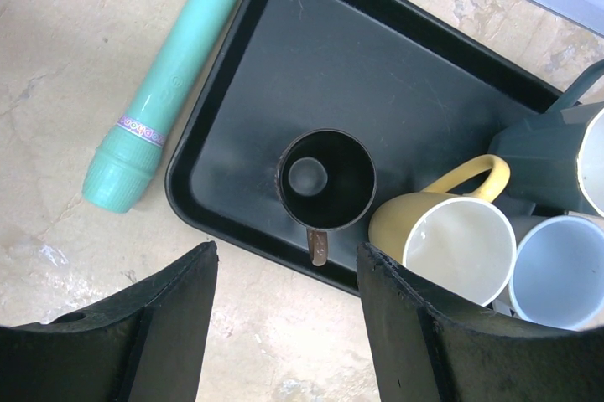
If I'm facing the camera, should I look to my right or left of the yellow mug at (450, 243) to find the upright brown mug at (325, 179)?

Right

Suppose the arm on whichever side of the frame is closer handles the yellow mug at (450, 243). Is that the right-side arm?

Yes

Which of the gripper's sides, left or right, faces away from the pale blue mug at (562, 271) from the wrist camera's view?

Left

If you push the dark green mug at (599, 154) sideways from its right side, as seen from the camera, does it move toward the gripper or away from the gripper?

Toward the gripper

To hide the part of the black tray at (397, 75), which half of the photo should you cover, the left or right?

Right

